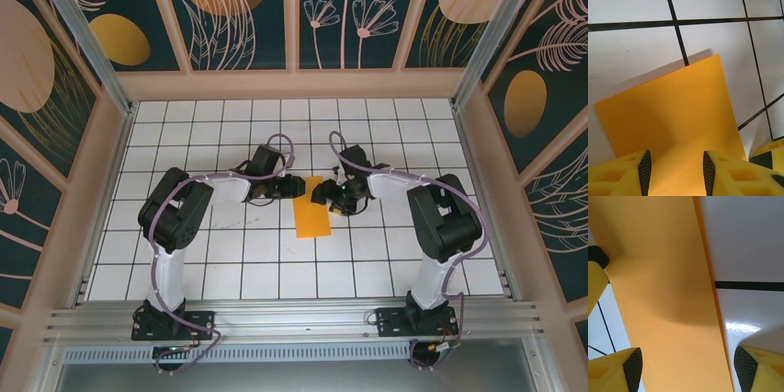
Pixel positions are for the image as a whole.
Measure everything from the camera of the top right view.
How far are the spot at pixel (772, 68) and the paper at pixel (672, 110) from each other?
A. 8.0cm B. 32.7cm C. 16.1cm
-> C
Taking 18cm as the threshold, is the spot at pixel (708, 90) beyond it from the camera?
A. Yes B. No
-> B
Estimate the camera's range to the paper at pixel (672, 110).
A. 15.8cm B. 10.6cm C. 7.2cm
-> B
